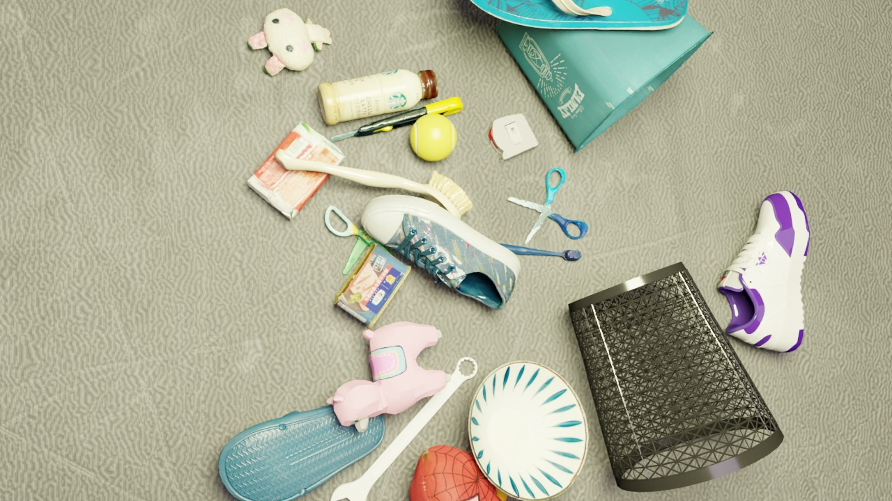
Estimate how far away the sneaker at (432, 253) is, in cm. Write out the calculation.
Edges: (370, 200), (513, 289)
True size parallel to the image plane ≈ 22.3 cm
Size in the image = sqrt((513 - 370)^2 + (289 - 200)^2) = 168 px
Focal length ≈ 640 px
Depth = focal length * true size / size in the image = 640 * 22.3 / 168 = 85.0 cm
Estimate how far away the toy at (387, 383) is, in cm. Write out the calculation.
Edges: (339, 422), (440, 331)
True size parallel to the image plane ≈ 17.4 cm
Size in the image = sqrt((440 - 339)^2 + (422 - 331)^2) = 136 px
Depth = focal length * true size / size in the image = 640 * 17.4 / 136 = 81.9 cm
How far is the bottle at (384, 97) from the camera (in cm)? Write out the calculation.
Edges: (319, 105), (437, 84)
True size parallel to the image plane ≈ 16.6 cm
Size in the image = sqrt((437 - 319)^2 + (105 - 84)^2) = 120 px
Depth = focal length * true size / size in the image = 640 * 16.6 / 120 = 88.5 cm
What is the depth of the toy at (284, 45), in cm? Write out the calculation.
Edges: (319, 24), (270, 75)
True size parallel to the image plane ≈ 9.6 cm
Size in the image = sqrt((319 - 270)^2 + (75 - 24)^2) = 71 px
Depth = focal length * true size / size in the image = 640 * 9.6 / 71 = 86.5 cm
